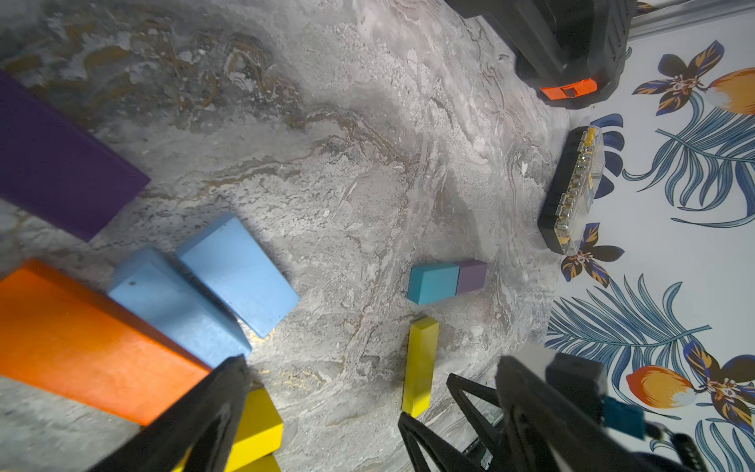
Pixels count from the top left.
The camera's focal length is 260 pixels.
Is the orange block near <77, 351> inside 5 cm of the manipulator's finger tips? (yes/no)
no

How far ahead of the fingertips, in the direction they point, is the purple block near <67, 179>? A rough figure will do. Use a full sentence.
Projected onto the approach axis, the distance from the fingertips to the purple block near <67, 179> comes to 2 cm.

Could you tell me the side and height adjustment to line the gripper up with the purple block near <67, 179>? A rough figure will do. Use a full sentence.
To aim the arm at the purple block near <67, 179>, jog it 10 cm to the left and 6 cm up.

How far must the end effector move forward until its tips are level with the long yellow block near <426, 328>? A rough figure will do. Use a full sentence.
The gripper's remaining advance to be level with the long yellow block near <426, 328> is 12 cm.

Fingertips to the teal block near <433, 279>, what's the distance? A rough figure will do. Use a full sentence.
The gap from the gripper tips to the teal block near <433, 279> is around 16 cm.

can u tell if the long yellow block near <426, 328> is left or right of gripper
Use a full sentence.
Measured against the claw, the long yellow block near <426, 328> lies right.

